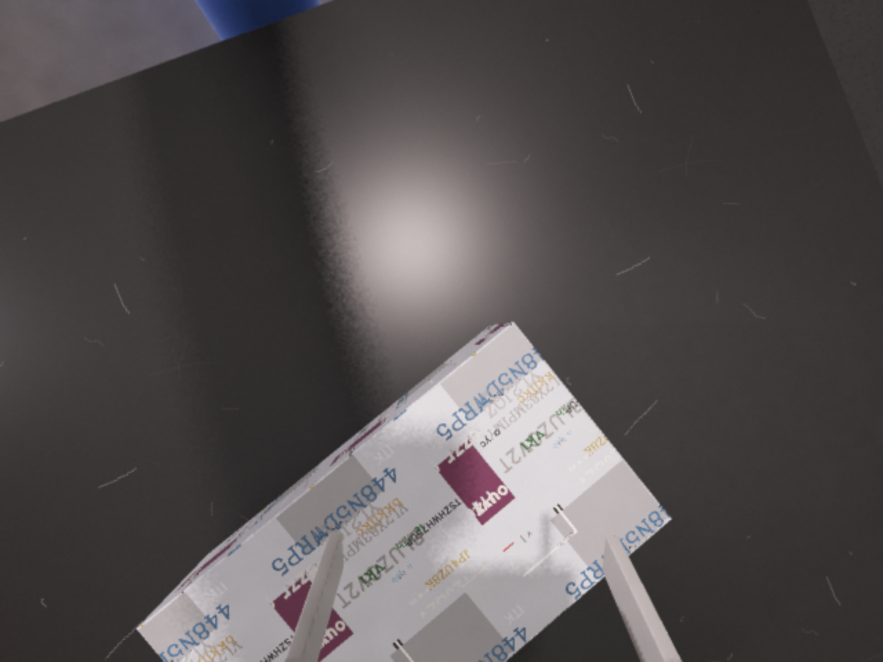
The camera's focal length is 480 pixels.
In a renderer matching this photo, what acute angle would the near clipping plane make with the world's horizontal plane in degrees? 3°.
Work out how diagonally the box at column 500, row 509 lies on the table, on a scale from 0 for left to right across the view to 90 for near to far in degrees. 39°.
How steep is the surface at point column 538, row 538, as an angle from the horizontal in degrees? 0°.
